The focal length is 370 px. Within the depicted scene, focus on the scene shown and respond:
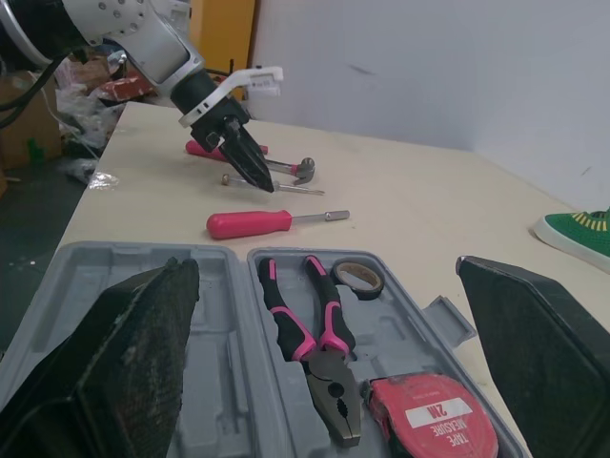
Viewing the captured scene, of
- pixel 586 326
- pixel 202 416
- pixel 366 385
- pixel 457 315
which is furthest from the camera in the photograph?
pixel 457 315

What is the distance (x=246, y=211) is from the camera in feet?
1.281

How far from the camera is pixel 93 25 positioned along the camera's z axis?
1.056 feet

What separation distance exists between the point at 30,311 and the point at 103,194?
0.180 m

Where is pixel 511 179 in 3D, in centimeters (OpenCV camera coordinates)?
(41.1, -10.0, 74.9)

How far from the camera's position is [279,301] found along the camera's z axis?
257 mm

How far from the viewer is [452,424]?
7.49 inches

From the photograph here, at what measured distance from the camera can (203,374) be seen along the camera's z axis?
0.640 feet

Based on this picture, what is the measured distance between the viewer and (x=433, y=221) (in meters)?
0.480

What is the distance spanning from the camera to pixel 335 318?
24.8 cm

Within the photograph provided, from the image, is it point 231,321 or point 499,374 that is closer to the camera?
point 499,374

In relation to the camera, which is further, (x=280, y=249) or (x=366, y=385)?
(x=280, y=249)

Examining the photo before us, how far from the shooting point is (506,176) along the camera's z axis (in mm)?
770

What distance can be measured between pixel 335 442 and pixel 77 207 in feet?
0.945

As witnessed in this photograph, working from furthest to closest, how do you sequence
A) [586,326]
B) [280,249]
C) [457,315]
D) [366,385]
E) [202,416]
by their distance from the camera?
[280,249], [457,315], [366,385], [202,416], [586,326]

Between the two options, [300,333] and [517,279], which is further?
[300,333]

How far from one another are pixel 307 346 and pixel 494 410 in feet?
0.357

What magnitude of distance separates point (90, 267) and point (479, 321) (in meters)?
0.249

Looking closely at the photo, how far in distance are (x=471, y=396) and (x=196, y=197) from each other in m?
0.307

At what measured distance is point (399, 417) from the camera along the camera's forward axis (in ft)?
0.623

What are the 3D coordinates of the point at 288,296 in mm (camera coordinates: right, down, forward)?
(-14, 49, 274)

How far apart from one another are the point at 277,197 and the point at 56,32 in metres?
0.253

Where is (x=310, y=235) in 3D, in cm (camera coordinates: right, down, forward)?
(0.3, 0.6, 37.8)
